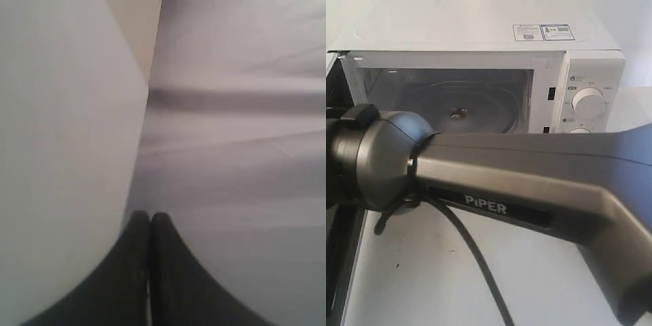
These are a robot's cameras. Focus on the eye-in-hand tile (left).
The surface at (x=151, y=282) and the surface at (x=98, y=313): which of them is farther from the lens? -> the surface at (x=151, y=282)
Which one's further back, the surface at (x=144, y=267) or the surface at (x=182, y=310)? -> the surface at (x=144, y=267)
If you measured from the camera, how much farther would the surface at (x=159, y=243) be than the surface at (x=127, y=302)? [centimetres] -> about 2.7cm
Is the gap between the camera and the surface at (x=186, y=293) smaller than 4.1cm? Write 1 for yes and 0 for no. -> 0
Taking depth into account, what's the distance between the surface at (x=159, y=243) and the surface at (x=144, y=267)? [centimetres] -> about 0.9cm
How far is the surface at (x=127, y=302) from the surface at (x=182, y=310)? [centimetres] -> about 1.1cm
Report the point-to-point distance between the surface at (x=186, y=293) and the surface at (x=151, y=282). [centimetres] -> about 3.1cm
